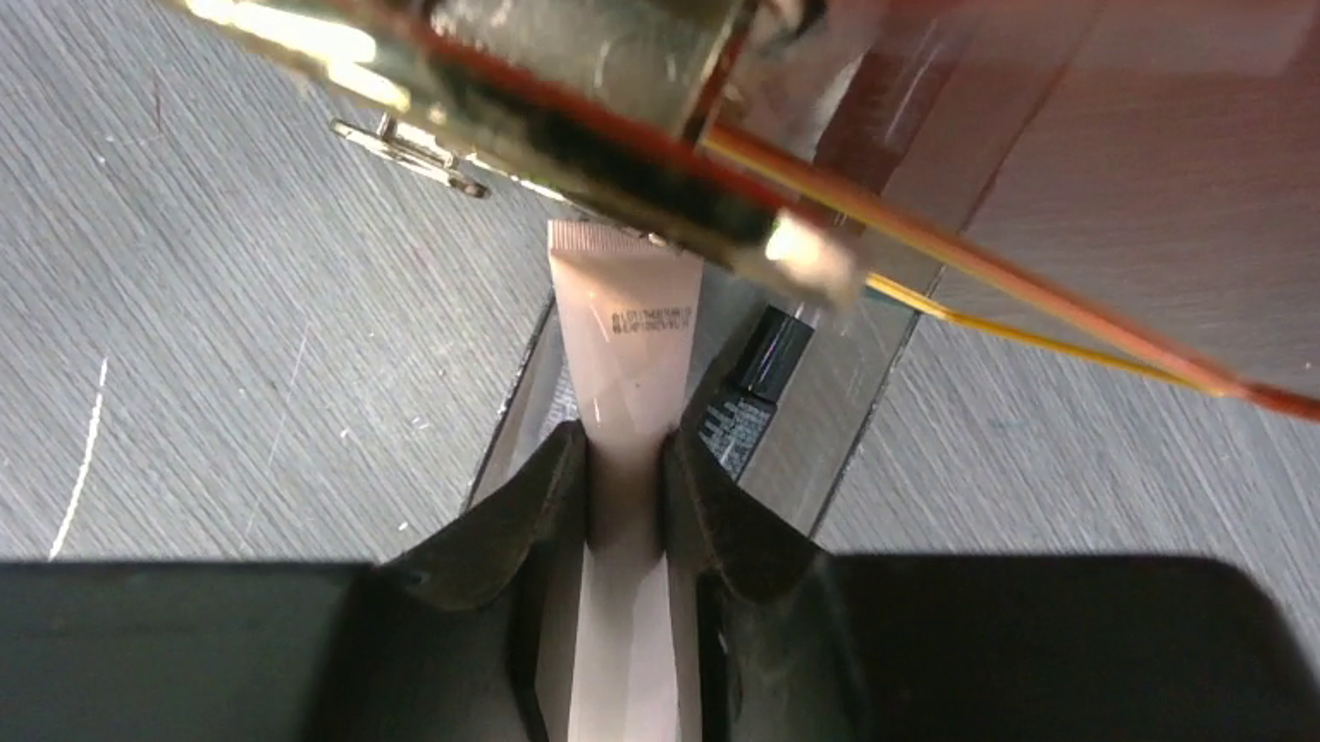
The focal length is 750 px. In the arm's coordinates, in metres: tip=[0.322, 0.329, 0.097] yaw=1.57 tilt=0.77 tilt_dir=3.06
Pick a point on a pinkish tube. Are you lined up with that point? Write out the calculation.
Pinkish tube: at (625, 338)
Spot straight below the gripper: (621, 428)
Error right in the image ≈ -0.001 m
Error up in the image ≈ 0.021 m
Image right, in the arm's axes = (cos(yaw), sin(yaw)) = (cos(1.57), sin(1.57)) = (0.001, 1.000)
Image up, in the arm's axes = (-sin(yaw), cos(yaw)) = (-1.000, 0.001)
Move = error right · image right + error up · image up = -0.001 · (0.001, 1.000) + 0.021 · (-1.000, 0.001) = (-0.021, -0.001) m
Goal = tip + move = (0.322, 0.329) + (-0.021, -0.001) = (0.301, 0.328) m
Length of the move = √((-0.021)² + (-0.001)²) = 0.021 m
Lined up (within 0.02 m)? 0.021 ≥ 0.02, so no
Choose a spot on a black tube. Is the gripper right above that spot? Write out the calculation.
Black tube: at (758, 384)
Spot straight below the gripper: (621, 428)
Error right in the image ≈ 0.045 m
Error up in the image ≈ -0.004 m
Image right, in the arm's axes = (cos(yaw), sin(yaw)) = (cos(1.57), sin(1.57)) = (0.001, 1.000)
Image up, in the arm's axes = (-sin(yaw), cos(yaw)) = (-1.000, 0.001)
Move = error right · image right + error up · image up = 0.045 · (0.001, 1.000) + (-0.004) · (-1.000, 0.001) = (0.004, 0.045) m
Goal = tip + move = (0.322, 0.329) + (0.004, 0.045) = (0.326, 0.374) m
Length of the move = √(0.004² + 0.045²) = 0.045 m
Lined up (within 0.02 m)? 0.045 ≥ 0.02, so no
